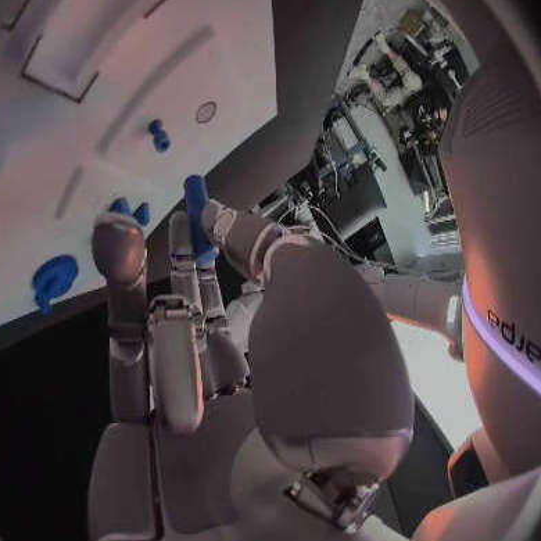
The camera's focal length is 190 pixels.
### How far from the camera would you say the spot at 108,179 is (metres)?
0.122 metres from the camera.

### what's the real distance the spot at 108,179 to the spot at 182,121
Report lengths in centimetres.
The distance is about 8.0 centimetres.

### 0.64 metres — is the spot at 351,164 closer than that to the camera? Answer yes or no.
No

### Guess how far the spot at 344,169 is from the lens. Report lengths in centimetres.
That's 135.2 centimetres.

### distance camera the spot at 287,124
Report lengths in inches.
Maybe 11.5 inches.

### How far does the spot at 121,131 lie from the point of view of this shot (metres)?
About 0.098 metres from the camera.

